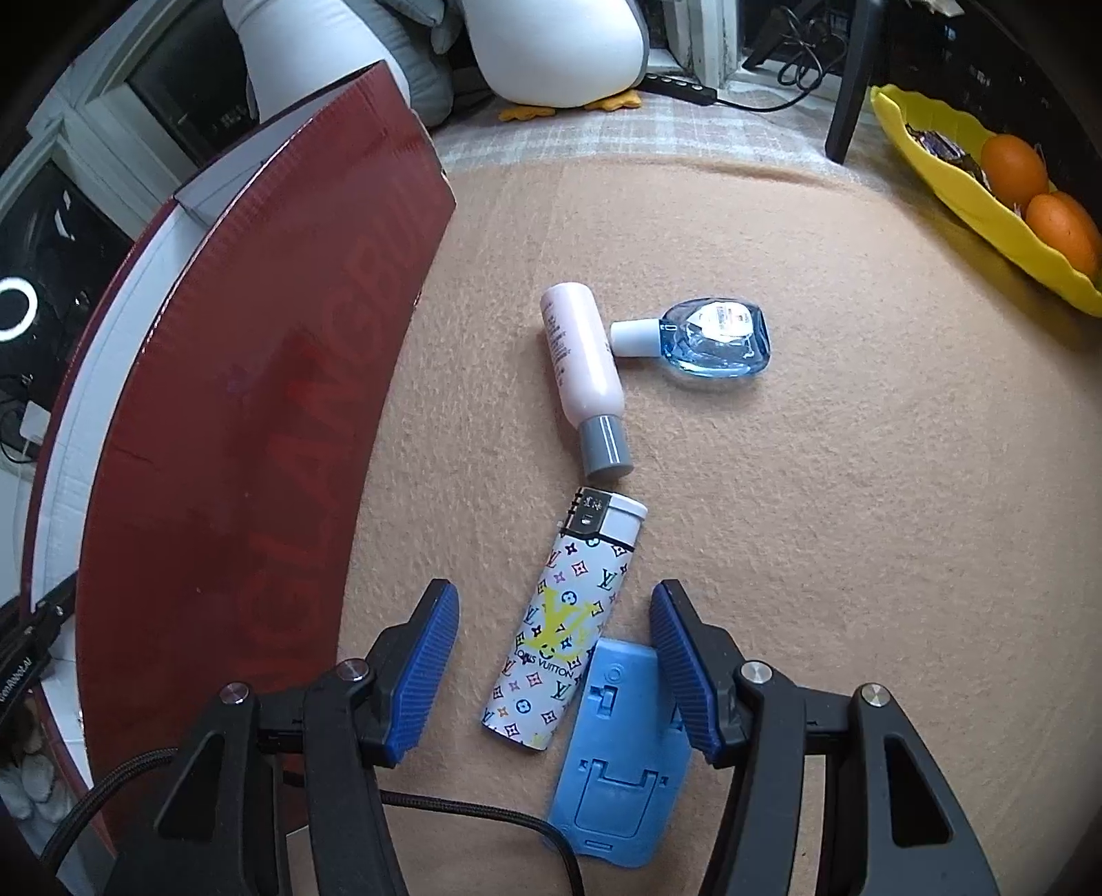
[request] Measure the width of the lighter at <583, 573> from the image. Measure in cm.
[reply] 2 cm.
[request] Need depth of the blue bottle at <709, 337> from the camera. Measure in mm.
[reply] 132 mm.
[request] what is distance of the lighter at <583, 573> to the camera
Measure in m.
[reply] 0.12 m.
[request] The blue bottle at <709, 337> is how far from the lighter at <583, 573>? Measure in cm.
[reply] 9 cm.
